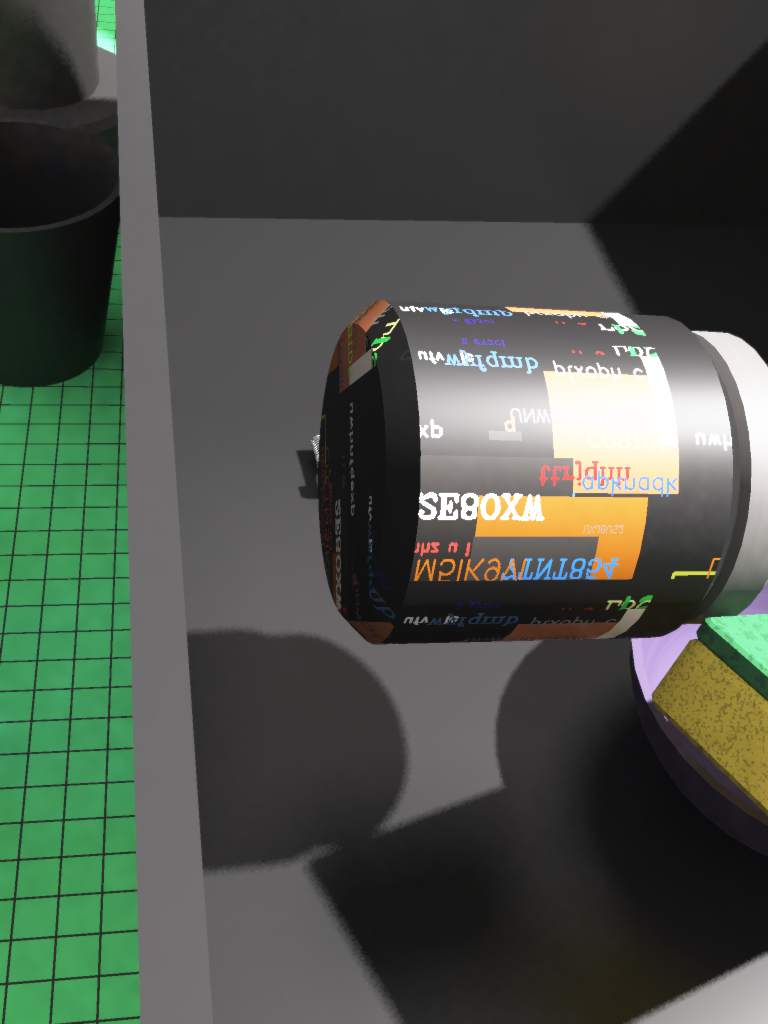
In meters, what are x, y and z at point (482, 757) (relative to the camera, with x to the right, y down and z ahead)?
(0.033, 0.082, 0.380)

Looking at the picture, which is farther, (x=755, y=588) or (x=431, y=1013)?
(x=431, y=1013)

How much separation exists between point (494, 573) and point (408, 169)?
393mm

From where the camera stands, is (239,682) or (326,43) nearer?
(239,682)

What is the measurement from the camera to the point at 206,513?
444 millimetres

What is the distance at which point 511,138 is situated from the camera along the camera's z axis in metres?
0.593

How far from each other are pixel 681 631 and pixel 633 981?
12.3cm

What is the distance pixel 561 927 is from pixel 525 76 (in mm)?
413

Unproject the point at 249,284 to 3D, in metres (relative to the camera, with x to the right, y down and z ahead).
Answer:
(-0.066, -0.112, 0.557)

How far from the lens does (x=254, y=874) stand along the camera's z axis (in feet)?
1.118

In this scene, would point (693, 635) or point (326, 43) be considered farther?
point (326, 43)

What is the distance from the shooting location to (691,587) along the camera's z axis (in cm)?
26.9

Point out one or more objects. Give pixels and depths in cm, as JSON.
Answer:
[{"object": "jar", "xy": [540, 474], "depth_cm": 24.8}]

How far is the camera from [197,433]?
1.562 ft

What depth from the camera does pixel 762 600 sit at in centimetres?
41.4

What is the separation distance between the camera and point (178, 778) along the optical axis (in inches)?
4.57

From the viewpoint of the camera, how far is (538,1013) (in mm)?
322

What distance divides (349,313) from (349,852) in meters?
0.284
